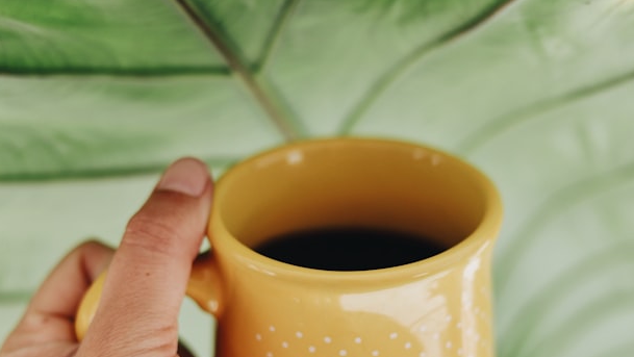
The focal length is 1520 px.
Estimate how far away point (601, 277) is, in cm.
59.1
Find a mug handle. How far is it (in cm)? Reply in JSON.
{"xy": [203, 298], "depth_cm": 46.3}
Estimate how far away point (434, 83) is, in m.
0.53
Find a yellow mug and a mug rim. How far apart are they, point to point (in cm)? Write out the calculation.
Yellow mug: pixel (349, 337), depth ≈ 43.2 cm
Mug rim: pixel (368, 274), depth ≈ 42.0 cm
Difference across the image ≈ 1.9 cm
Depth difference = 43.2 - 42.0 = 1.2 cm
Straight-line distance = sqrt(difference across the image^2 + depth difference^2) = sqrt(1.9^2 + 1.2^2) = 2.2 cm
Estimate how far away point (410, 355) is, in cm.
43.9
